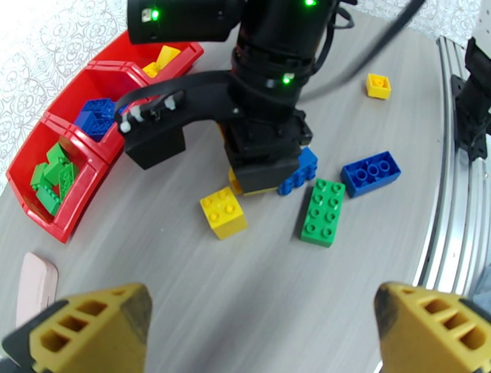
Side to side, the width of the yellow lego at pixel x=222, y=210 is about 3.1 cm.
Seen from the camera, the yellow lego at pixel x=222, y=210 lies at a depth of 23.2 cm.
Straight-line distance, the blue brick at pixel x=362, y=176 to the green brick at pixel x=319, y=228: 7.9 cm.
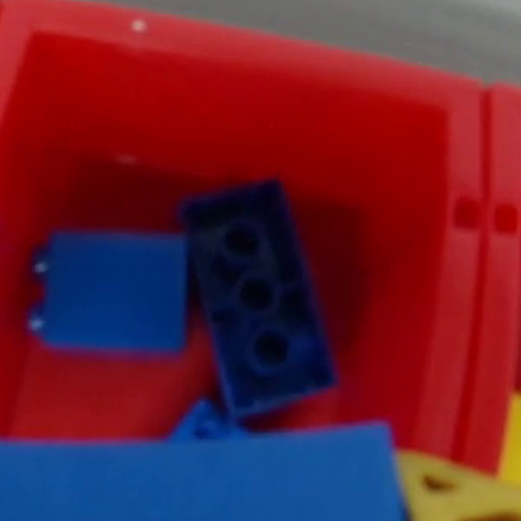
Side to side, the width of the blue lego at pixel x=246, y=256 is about 3.1 cm.
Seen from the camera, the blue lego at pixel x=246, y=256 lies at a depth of 19.3 cm.
